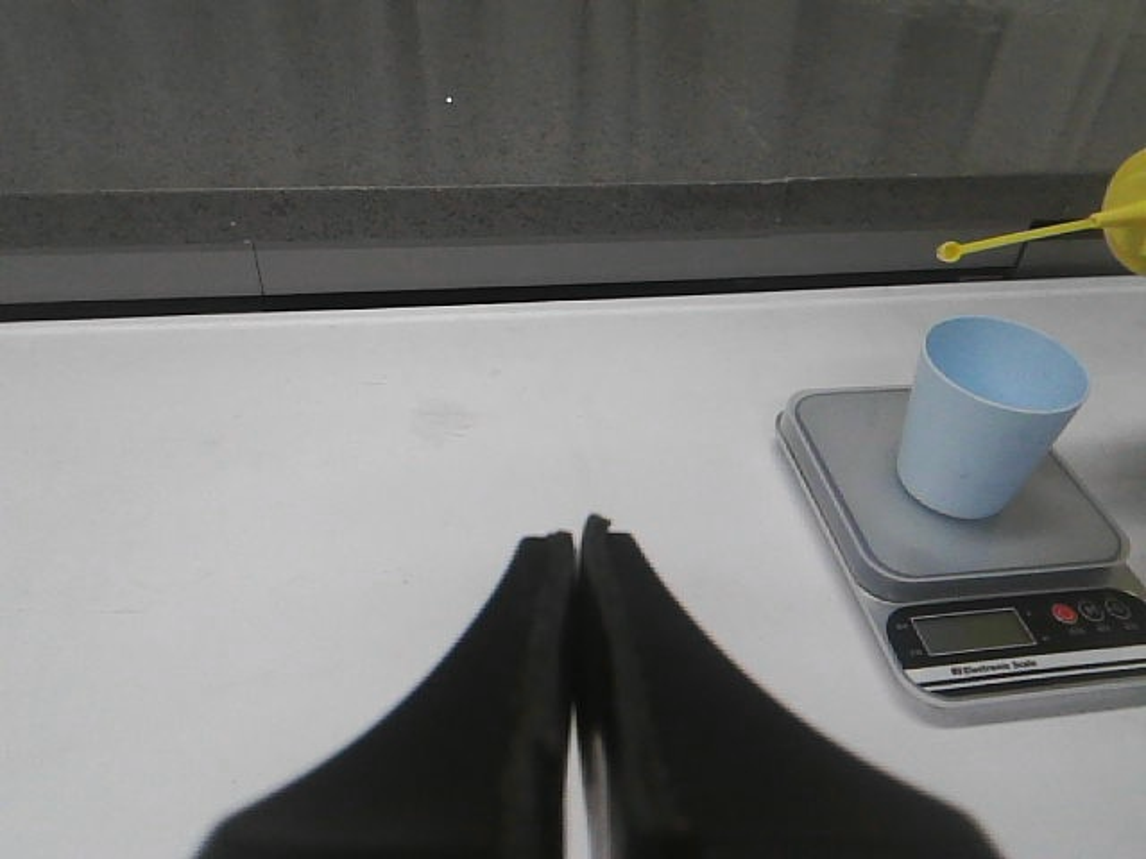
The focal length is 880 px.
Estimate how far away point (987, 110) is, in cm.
74.8
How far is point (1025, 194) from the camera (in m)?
0.66
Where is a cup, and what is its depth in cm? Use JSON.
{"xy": [1000, 419], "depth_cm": 39.7}
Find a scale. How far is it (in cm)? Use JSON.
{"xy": [1016, 607], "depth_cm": 42.8}
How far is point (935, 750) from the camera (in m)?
0.39
